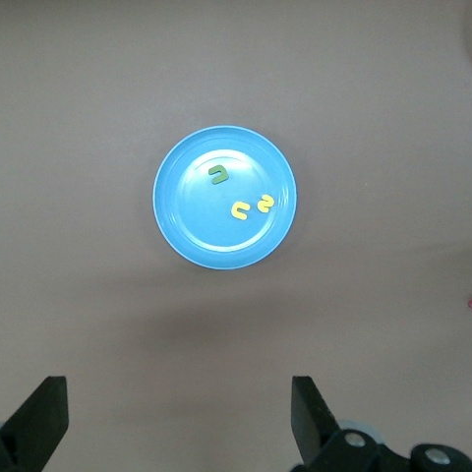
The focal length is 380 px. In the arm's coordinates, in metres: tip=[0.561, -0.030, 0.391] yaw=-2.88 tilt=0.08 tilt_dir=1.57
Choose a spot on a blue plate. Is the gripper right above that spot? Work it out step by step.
Blue plate: pixel (213, 233)
Spot straight below the gripper: (203, 238)
Gap right in the image ≈ 0.015 m
Gap up in the image ≈ 0.006 m
Image right, in the arm's axes = (cos(yaw), sin(yaw)) = (cos(-2.88), sin(-2.88)) = (-0.966, -0.259)
Image up, in the arm's axes = (-sin(yaw), cos(yaw)) = (0.259, -0.966)
Move = gap right * image right + gap up * image up = 0.015 * (-0.966, -0.259) + 0.006 * (0.259, -0.966) = (-0.013, -0.010) m
Goal = tip + move = (0.561, -0.030) + (-0.013, -0.010) = (0.548, -0.040) m
Distance to move = sqrt((-0.013)^2 + (-0.010)^2) = 0.016 m
Lined up (within 0.02 m)? 0.016 < 0.02, so yes
